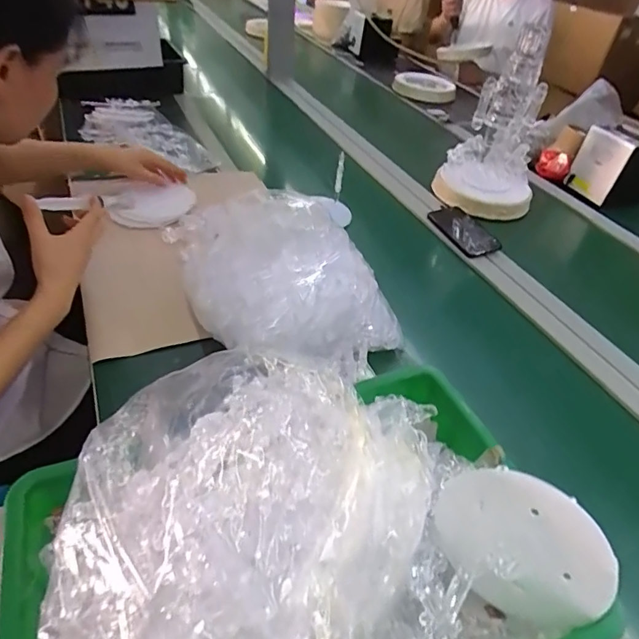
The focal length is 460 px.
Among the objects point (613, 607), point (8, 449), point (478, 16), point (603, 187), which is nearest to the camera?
point (613, 607)

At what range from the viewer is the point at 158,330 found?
85.7cm

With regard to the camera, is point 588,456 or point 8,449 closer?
point 8,449

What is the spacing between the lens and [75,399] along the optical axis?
726mm

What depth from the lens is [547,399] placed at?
1.333 metres

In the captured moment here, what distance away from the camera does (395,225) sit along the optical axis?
114.0 centimetres

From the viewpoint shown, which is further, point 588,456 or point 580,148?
point 588,456

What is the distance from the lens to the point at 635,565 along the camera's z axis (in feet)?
4.122

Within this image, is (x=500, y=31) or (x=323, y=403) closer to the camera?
(x=323, y=403)

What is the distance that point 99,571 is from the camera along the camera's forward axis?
0.949 feet

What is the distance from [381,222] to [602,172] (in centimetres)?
48.6

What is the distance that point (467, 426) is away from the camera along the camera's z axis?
51.8cm

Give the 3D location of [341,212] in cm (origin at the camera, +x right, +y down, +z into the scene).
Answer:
(4.3, -20.6, 89.8)

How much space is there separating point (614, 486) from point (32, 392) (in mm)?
1431

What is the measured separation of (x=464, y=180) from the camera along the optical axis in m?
0.983

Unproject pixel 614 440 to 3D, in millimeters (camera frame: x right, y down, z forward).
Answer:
(819, 335, 1289)

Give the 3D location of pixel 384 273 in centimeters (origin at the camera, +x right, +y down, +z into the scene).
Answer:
(17.4, -12.2, 123.6)

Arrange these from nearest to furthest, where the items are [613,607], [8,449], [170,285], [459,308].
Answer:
1. [613,607]
2. [8,449]
3. [170,285]
4. [459,308]

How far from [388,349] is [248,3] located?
2.084 meters

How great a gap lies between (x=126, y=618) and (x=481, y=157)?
1.030m

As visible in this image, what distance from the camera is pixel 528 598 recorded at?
36.6 centimetres

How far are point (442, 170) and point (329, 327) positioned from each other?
22.75 inches

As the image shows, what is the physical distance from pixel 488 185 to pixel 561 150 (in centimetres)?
26.8
